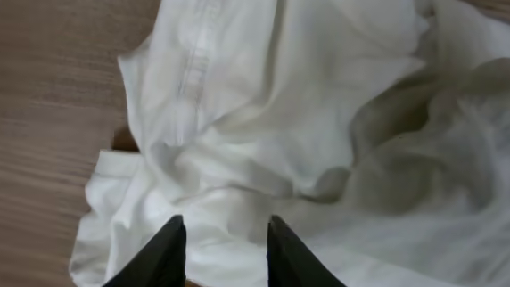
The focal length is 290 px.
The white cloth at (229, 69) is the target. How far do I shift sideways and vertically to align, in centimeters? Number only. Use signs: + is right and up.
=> [0, 4]
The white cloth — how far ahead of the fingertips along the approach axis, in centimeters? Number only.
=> 5
